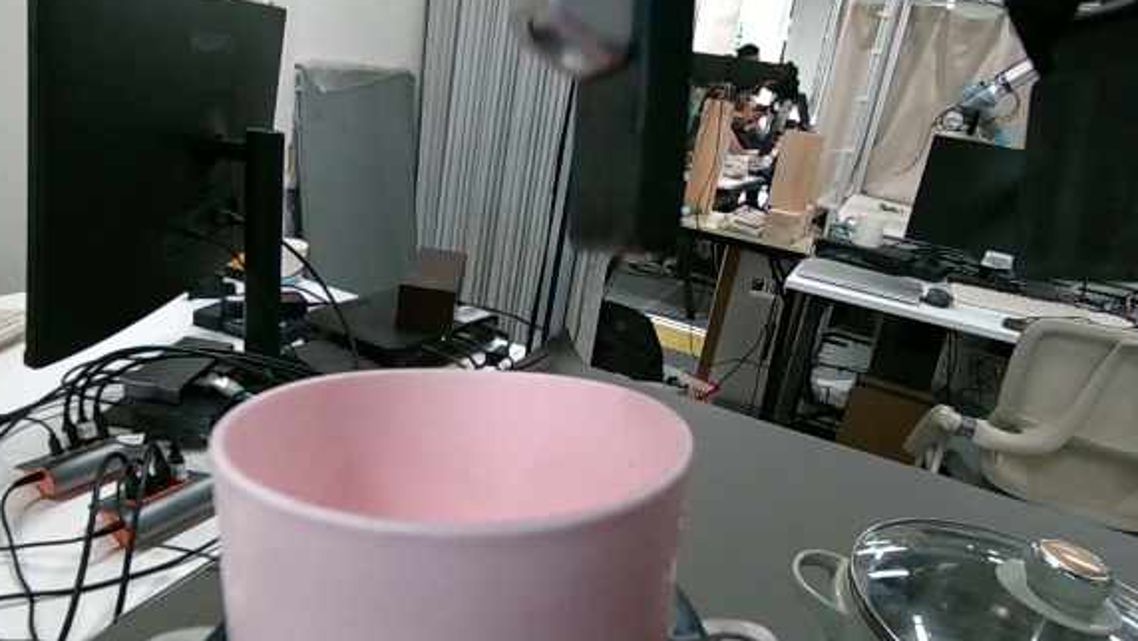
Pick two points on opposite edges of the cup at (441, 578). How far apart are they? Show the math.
True size ≈ 5.8 cm
Edges: (221, 578), (673, 578)
Size in pixels = 673 − 221 = 452 px
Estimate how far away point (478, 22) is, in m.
2.368
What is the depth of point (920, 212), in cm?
231.5
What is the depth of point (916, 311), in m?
1.938
